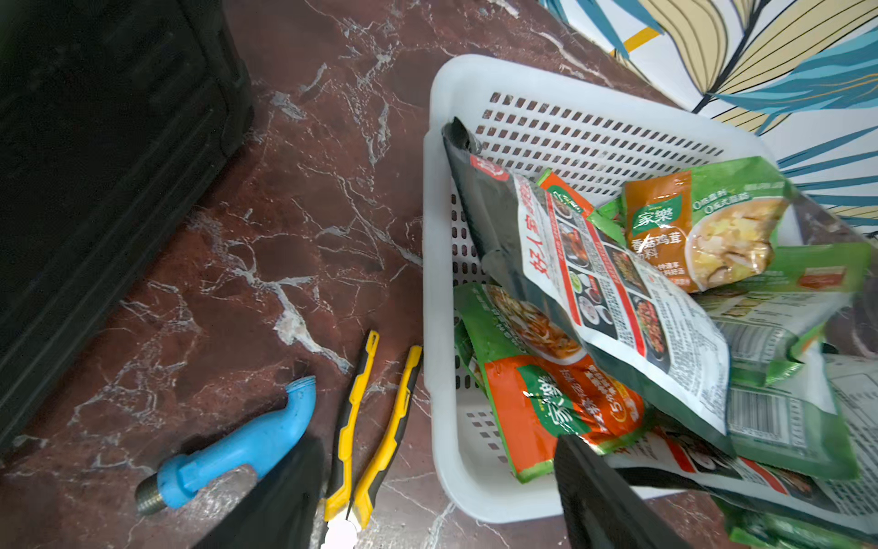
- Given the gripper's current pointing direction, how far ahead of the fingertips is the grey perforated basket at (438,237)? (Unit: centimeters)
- 10.4 centimeters
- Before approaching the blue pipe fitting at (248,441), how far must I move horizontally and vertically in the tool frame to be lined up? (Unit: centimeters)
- 12.3 centimeters left, then 9.3 centimeters down
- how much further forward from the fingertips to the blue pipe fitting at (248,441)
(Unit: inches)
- 2.7 inches
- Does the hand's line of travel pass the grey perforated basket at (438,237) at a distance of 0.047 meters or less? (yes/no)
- Yes
